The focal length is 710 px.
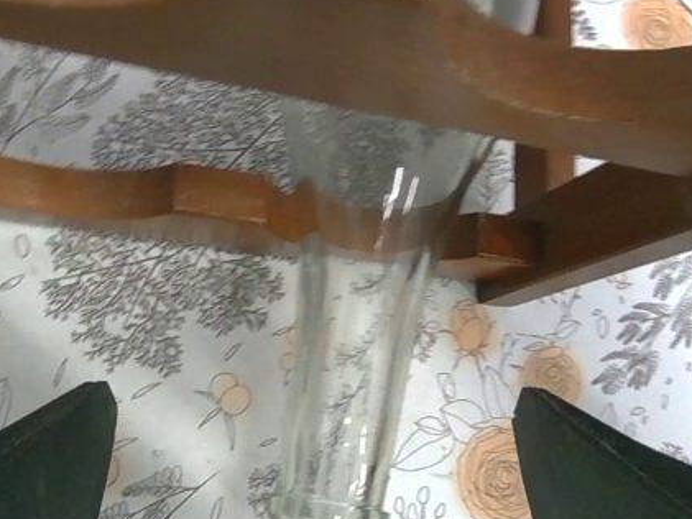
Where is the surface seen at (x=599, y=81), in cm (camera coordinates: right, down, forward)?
(4.8, -3.4, 13.8)

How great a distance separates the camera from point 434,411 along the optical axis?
254 mm

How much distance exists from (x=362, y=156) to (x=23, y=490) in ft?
0.458

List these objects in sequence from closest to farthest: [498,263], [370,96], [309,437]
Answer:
[370,96] → [309,437] → [498,263]

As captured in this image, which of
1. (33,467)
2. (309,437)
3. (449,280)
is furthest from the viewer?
(449,280)

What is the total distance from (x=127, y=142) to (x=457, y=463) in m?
0.162

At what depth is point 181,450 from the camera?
8.81 inches

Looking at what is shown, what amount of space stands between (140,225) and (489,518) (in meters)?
0.159

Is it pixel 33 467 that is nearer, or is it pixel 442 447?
pixel 33 467

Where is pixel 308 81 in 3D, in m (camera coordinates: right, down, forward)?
(-0.007, -0.032, 0.129)

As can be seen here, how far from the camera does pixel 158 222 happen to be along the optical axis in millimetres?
213

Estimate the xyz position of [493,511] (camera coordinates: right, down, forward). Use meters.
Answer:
(0.054, 0.092, 0.253)

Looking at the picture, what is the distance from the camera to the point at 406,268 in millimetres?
216

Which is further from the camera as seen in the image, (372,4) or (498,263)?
(498,263)

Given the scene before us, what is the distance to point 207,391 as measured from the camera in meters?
0.233

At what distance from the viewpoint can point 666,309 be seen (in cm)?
30.2

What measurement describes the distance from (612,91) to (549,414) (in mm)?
62

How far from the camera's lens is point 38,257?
225mm

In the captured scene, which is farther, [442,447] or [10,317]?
[442,447]

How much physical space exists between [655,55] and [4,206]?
6.91 inches

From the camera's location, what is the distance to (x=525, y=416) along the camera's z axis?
0.143 meters

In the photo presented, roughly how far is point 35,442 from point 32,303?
0.417 ft

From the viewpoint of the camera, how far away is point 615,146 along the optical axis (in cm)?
14.8
